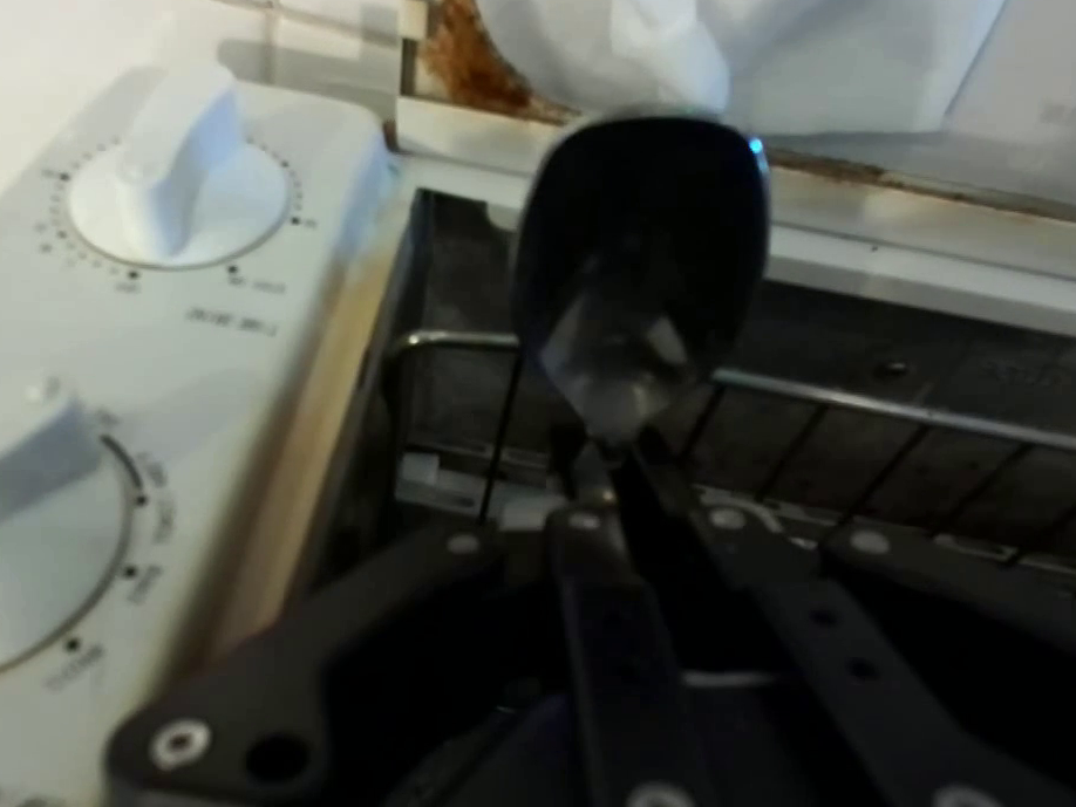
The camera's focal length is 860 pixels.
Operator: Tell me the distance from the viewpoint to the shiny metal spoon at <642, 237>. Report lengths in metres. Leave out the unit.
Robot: 0.151
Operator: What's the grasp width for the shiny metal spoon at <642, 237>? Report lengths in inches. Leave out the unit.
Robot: 1.7
